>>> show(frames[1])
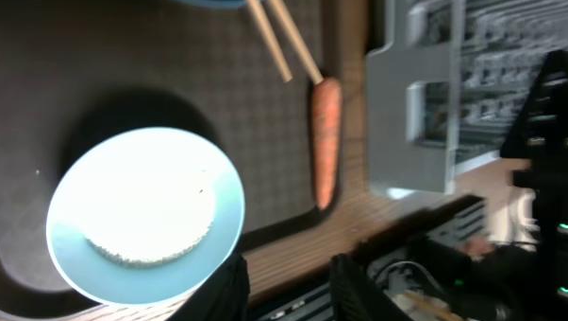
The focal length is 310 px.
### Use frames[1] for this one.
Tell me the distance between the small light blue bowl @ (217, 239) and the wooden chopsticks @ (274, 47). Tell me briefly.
Somewhere around 14.8 cm.

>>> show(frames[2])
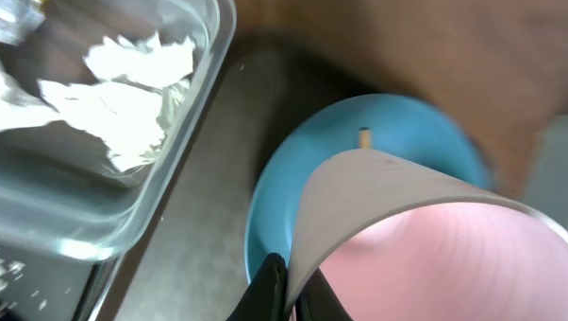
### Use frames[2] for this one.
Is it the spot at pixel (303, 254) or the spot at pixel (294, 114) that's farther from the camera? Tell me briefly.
Probably the spot at pixel (294, 114).

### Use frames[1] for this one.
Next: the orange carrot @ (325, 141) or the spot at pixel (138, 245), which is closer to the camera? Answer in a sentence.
The closer one is the spot at pixel (138, 245).

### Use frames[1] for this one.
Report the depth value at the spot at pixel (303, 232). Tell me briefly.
Looks like 31.0 cm.

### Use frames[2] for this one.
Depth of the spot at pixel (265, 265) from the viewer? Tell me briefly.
8.3 cm, roughly.

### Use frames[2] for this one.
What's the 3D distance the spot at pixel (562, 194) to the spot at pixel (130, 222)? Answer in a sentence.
My estimate is 37.7 cm.

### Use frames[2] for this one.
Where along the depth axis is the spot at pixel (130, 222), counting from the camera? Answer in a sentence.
I'd estimate 12.8 cm.

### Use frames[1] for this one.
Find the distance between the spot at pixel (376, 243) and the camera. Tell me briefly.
Roughly 40.4 cm from the viewpoint.

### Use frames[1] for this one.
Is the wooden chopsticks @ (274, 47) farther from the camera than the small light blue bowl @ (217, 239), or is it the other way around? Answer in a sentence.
The small light blue bowl is the more distant one.

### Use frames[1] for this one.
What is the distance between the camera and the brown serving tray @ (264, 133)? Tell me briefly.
About 28.3 cm.

